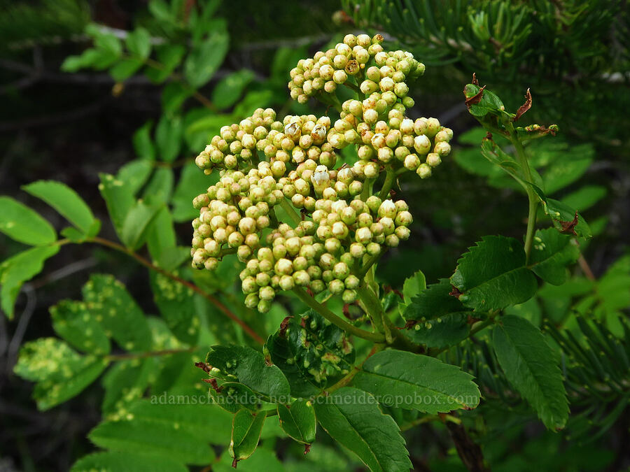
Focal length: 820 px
1. What is the depth value of the plant twig @ 182,282? Use a full sentence.
Seen from the camera, the plant twig @ 182,282 lies at a depth of 29.3 cm.
2. The surface at 588,15 or the corymb inflorescence @ 315,177: which one is farther away from the camera? Use a full sentence.
Out of the surface at 588,15 and the corymb inflorescence @ 315,177, the one further from the camera is the surface at 588,15.
3. Estimate the distance between the camera and the green leaflet @ 416,382. Answer in a sentence.
The distance between the camera and the green leaflet @ 416,382 comes out to 19.9 cm.
